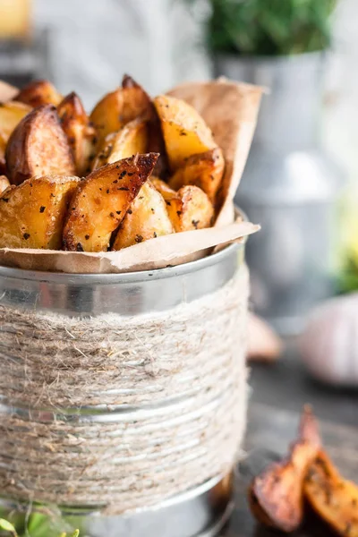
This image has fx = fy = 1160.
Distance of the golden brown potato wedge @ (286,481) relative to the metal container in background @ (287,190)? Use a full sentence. The straight-line distance between the metal container in background @ (287,190) and the golden brown potato wedge @ (286,481) is 26.4 cm.
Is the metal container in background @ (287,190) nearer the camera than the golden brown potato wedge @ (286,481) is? No
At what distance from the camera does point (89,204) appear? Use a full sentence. The z-distance from the camera to point (89,204) is 37.4 cm.
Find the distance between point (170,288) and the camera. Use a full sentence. The estimated depth of point (170,288) from the camera is 38.5 cm.
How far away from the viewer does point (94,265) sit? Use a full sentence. Judging by eye, point (94,265) is 37.3 cm from the camera.
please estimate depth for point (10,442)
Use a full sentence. Looking through the camera, point (10,442) is about 39.9 cm away.
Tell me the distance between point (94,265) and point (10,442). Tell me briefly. Straight-line distance, point (94,265) to point (10,442): 7.3 cm.
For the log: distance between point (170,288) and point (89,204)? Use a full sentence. A string stretched from point (170,288) to point (89,204) would measure 3.9 cm.
